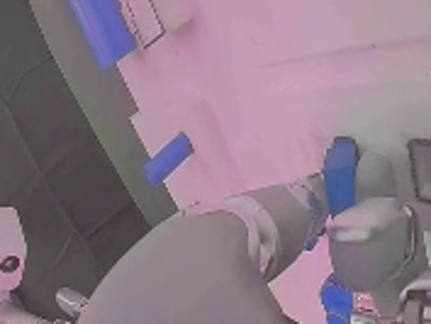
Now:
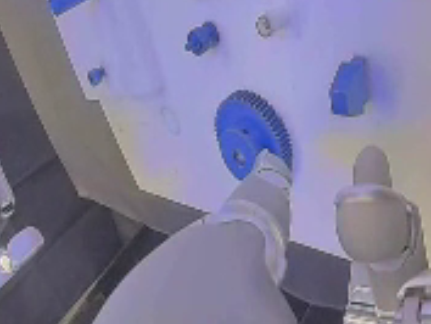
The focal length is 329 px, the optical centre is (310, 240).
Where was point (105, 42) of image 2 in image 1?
[202, 189]
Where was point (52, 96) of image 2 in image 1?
[138, 178]
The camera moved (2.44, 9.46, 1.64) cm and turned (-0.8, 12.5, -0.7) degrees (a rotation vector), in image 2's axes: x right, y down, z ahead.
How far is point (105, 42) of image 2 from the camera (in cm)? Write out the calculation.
Match in image 1: (202, 189)
Lens distortion: too large to triangulate
Depth ≈ 23.0 cm
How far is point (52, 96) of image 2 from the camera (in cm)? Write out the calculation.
Match in image 1: (138, 178)
Lens distortion: too large to triangulate
Depth ≈ 43.0 cm
